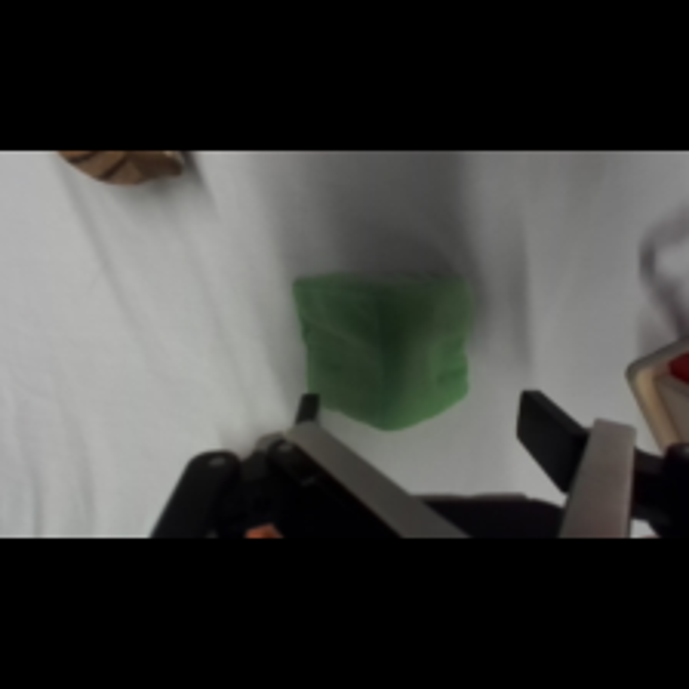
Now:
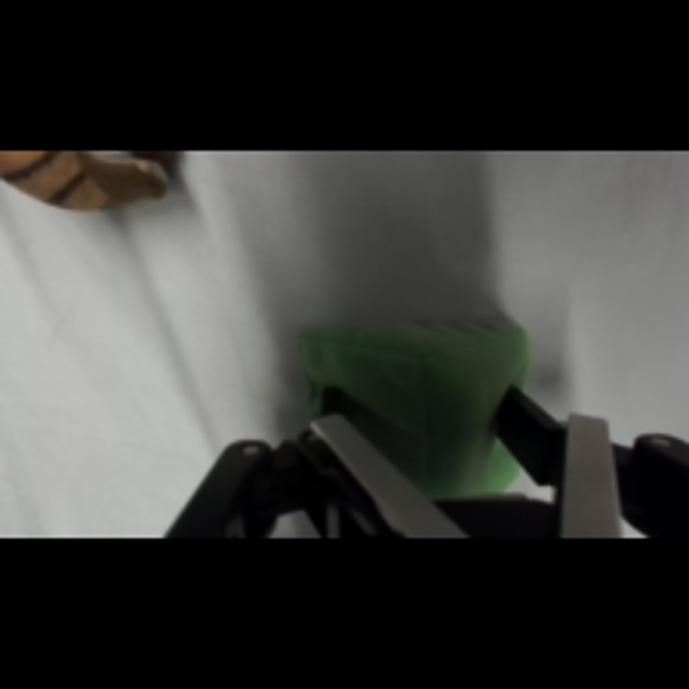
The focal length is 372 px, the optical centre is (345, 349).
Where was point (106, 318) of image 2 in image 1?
[137, 270]
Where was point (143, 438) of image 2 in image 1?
[165, 367]
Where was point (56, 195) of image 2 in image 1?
[106, 173]
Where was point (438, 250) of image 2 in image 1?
[394, 218]
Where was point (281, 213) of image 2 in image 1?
[271, 188]
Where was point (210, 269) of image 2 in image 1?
[217, 232]
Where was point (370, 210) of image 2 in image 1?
[340, 186]
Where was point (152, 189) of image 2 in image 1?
[173, 169]
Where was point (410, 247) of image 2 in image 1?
[372, 216]
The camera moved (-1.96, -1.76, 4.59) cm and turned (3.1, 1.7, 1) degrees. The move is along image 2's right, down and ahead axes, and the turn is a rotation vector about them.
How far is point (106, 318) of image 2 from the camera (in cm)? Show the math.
In image 1: (137, 270)
Lens distortion: small
Without the rotation = (137, 270) rotated by (-3.1, -1.7, -1) degrees = (123, 293)
Shift in y = 293 - 318 = -25 px
Pixels from centre = 293 - 349 = -56 px
Depth = (focal length × move down - pixels from centre × move ahead) / shift = (372 × (-1.76) - (-56) × 4.59) / (-25) = (-654.72 - (-257.04)) / (-25) = -397.68 / (-25) = 15.9 cm
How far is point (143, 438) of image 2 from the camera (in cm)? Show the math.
In image 1: (165, 367)
Lens distortion: small
Without the rotation = (165, 367) rotated by (-3.1, -1.7, -1) degrees = (151, 391)
Shift in y = 391 - 438 = -47 px
Pixels from centre = 391 - 349 = 42 px
Depth = (focal length × move down - pixels from centre × move ahead) / shift = (372 × (-1.76) - 42 × 4.59) / (-47) = (-654.72 - 192.78) / (-47) = -847.5 / (-47) = 18.0 cm
